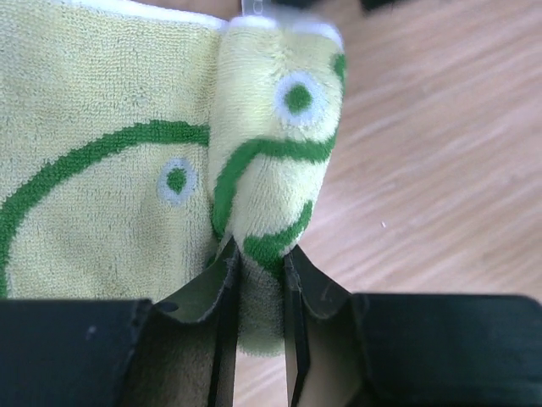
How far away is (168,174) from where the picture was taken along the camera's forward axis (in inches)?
5.62

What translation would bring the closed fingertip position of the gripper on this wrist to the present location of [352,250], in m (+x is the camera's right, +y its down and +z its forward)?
(0.048, 0.006, 0.032)

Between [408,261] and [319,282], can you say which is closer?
[319,282]

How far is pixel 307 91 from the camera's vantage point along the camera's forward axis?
0.126m

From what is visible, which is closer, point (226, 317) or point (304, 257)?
point (226, 317)

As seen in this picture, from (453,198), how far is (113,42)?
0.193 metres

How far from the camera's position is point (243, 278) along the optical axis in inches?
4.79

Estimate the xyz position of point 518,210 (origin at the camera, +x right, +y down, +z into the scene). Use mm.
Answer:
(159, 3, 212)

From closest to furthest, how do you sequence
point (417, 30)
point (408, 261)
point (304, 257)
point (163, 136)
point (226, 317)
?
point (226, 317) < point (304, 257) < point (163, 136) < point (417, 30) < point (408, 261)

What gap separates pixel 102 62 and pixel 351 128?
11.7 cm

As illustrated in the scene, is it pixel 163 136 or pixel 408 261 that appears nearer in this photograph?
pixel 163 136

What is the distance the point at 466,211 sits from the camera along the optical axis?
20.0 cm

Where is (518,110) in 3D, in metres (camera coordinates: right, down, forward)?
(0.149, -0.057, 0.199)

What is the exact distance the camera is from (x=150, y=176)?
0.467 feet

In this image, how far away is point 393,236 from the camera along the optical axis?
18.8cm

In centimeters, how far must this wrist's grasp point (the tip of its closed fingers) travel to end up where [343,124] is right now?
7.4

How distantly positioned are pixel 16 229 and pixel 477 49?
0.801 ft

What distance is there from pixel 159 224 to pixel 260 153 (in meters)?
0.057

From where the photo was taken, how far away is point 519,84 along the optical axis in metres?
0.196

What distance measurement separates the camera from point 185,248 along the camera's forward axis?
5.71 inches

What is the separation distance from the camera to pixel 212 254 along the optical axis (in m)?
0.147

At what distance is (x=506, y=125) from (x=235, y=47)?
0.169m

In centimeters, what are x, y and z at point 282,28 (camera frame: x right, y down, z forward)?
(0.4, -7.2, 13.4)

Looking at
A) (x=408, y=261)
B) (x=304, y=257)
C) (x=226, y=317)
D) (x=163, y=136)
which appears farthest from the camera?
(x=408, y=261)

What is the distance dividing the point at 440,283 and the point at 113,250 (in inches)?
7.27

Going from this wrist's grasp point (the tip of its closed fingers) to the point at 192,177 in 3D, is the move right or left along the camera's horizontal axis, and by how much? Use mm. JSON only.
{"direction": "left", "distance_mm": 31}

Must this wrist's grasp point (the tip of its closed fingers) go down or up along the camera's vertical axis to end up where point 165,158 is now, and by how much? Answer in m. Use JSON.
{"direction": "up", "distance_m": 0.038}
